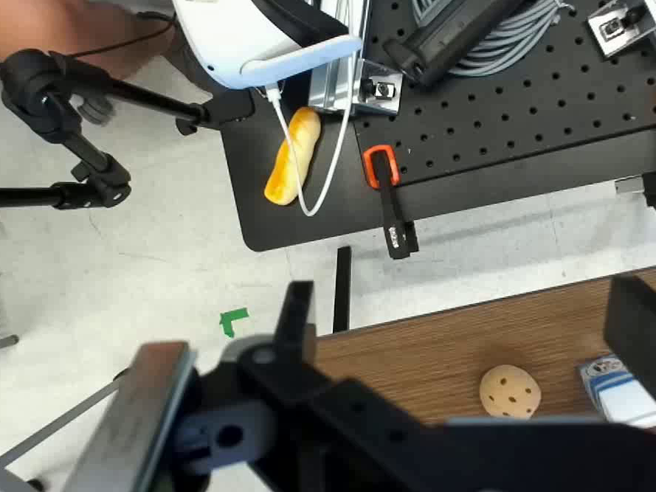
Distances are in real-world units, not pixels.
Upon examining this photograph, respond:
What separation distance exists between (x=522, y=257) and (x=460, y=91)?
0.842 metres

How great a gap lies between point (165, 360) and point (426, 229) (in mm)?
1220

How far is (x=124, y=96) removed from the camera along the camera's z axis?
511mm

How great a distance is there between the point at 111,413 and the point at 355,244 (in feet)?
4.083

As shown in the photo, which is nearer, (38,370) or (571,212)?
(571,212)

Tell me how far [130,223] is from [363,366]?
105.9 cm

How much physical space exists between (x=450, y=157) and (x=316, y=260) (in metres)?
0.847

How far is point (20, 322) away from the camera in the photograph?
60.65 inches

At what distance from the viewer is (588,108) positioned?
0.479 m

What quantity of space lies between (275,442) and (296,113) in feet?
1.480

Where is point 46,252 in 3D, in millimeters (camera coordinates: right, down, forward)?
(-743, 17, 1508)

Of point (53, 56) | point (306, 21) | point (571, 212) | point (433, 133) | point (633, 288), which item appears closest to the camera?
point (633, 288)

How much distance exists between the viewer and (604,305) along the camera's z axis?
49.8 centimetres

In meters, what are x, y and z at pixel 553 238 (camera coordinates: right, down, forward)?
(0.534, -0.017, 1.241)

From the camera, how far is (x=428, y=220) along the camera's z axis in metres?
1.297

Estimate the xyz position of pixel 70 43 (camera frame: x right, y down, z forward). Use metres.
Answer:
(-0.384, -0.305, 0.845)

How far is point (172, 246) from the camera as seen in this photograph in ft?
4.686

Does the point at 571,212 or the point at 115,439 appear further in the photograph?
the point at 571,212

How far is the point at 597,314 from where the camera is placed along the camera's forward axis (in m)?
0.500

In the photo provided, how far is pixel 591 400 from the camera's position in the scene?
1.662 feet

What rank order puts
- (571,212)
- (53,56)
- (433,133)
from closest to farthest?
(53,56) → (433,133) → (571,212)

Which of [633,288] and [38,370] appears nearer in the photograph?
[633,288]

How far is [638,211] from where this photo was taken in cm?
120.1
